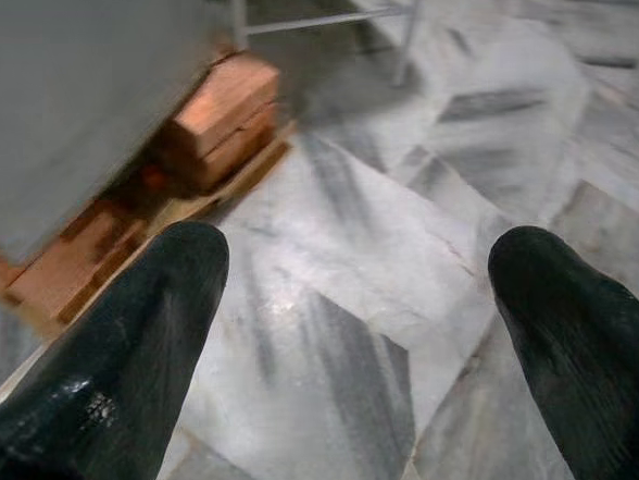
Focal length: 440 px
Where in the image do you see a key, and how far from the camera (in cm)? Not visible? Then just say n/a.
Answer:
n/a
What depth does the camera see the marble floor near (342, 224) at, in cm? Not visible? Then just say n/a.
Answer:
87.3
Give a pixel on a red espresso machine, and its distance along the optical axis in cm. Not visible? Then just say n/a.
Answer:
n/a
